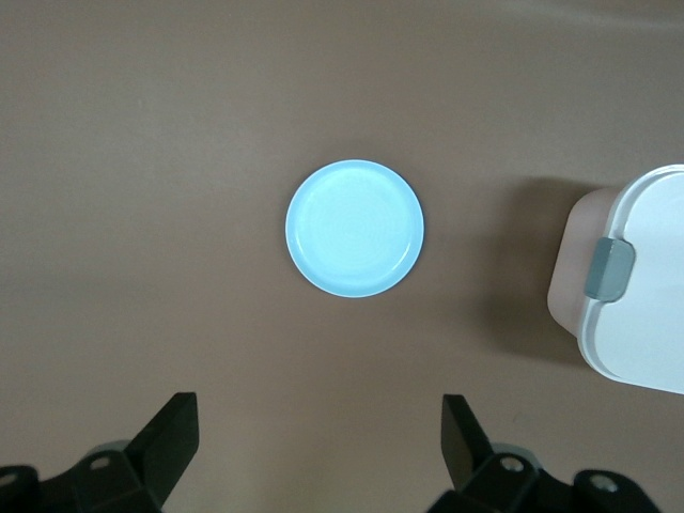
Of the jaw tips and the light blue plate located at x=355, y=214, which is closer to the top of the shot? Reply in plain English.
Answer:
The light blue plate located at x=355, y=214 is closer to the top edge than the jaw tips.
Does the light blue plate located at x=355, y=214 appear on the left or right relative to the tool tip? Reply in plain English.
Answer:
To bring the tool in line with the light blue plate located at x=355, y=214, nudge it right.
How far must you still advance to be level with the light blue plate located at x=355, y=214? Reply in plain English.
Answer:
Along the tool axis, the light blue plate located at x=355, y=214 sits beyond the tool tip by 16.3 in.
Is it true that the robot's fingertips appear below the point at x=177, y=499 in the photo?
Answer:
No.
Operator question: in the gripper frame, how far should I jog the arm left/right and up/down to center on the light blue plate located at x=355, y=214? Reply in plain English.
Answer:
To line the gripper up with the light blue plate located at x=355, y=214 in its own frame, it should move 0.9 in right and 3.6 in up.
